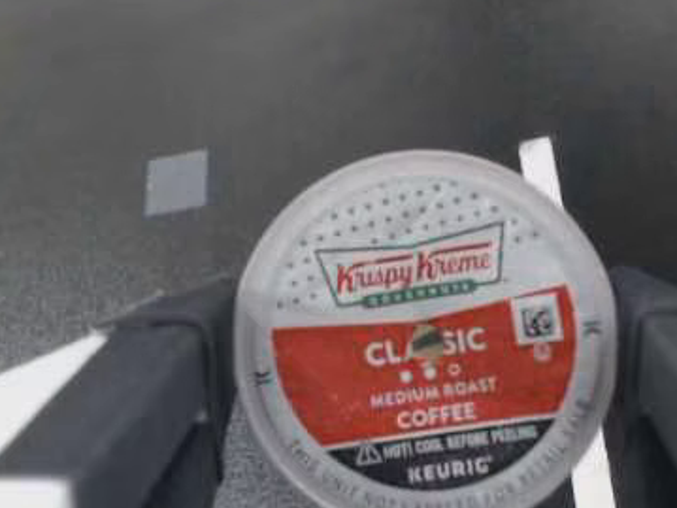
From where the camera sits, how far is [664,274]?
0.982ft

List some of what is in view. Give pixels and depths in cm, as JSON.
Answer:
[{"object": "capsule", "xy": [423, 342], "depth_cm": 11.8}]

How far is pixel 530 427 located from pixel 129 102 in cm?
29.0

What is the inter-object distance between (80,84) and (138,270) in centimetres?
8.5

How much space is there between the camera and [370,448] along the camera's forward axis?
0.389ft

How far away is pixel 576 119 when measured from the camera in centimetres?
33.7

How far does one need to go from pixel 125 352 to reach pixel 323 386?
2.7 centimetres

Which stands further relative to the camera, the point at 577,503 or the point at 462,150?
the point at 462,150

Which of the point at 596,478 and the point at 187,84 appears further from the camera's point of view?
the point at 187,84

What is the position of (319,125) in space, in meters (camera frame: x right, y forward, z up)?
(-0.005, 0.359, 0.038)

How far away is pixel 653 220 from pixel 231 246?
0.12 m

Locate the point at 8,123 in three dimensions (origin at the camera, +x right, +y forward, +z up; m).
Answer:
(-0.106, 0.395, 0.042)

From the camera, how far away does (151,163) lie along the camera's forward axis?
367mm

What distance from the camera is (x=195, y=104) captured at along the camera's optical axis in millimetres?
378

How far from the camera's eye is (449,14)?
0.37 m

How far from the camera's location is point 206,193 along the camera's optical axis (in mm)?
355

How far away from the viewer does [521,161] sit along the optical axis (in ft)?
1.09

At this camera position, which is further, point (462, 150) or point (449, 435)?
point (462, 150)
